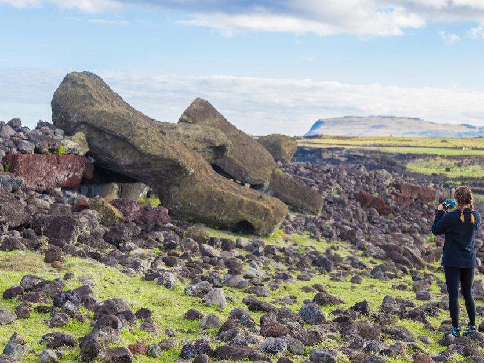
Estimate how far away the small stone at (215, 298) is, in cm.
784.8
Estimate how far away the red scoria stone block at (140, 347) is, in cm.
580.9
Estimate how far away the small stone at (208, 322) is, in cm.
674.2
